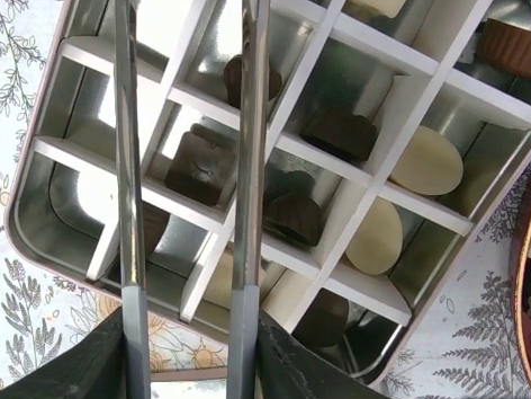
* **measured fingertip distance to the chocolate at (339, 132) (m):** 0.111
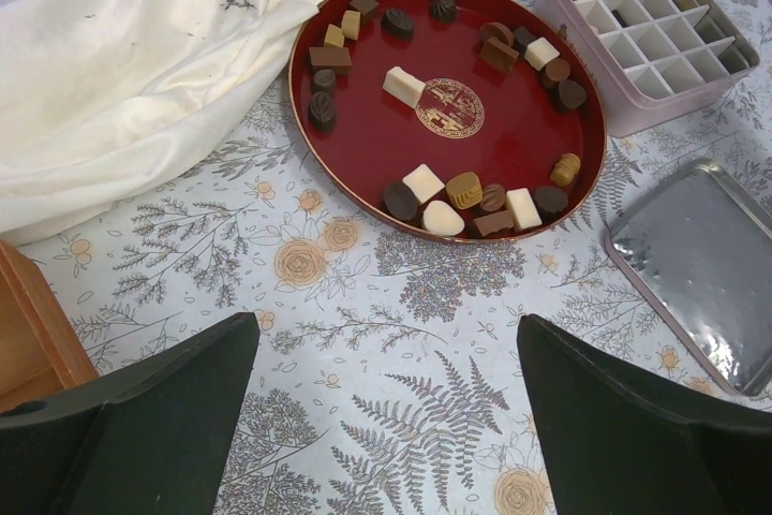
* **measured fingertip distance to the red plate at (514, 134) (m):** 0.347
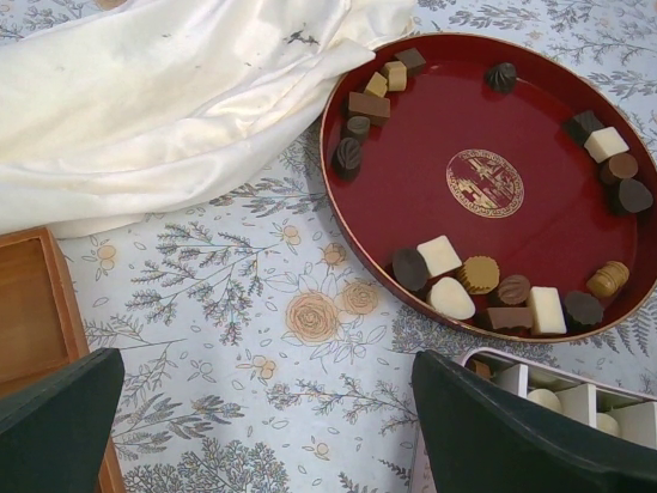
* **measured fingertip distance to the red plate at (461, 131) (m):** 0.390
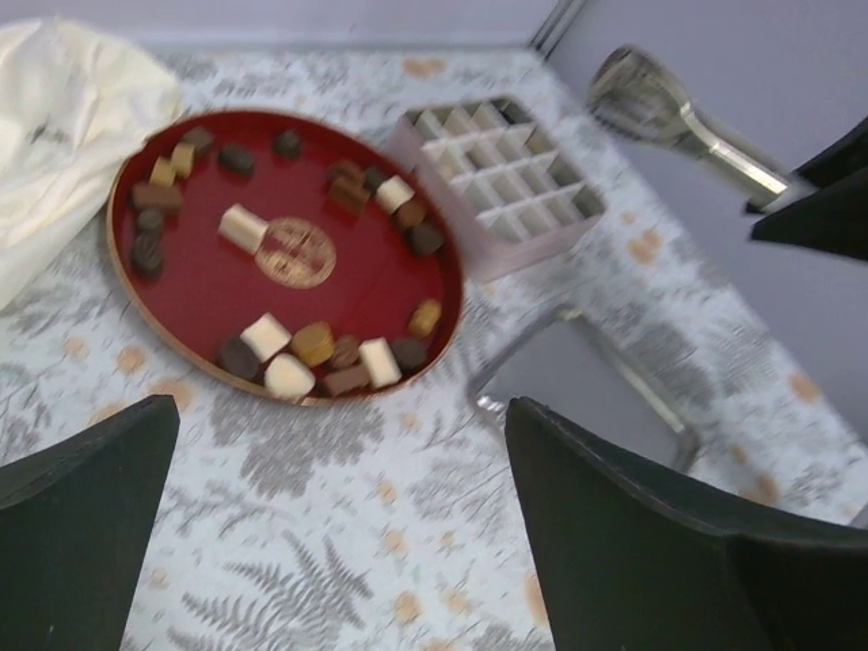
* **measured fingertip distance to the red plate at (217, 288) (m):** 0.326
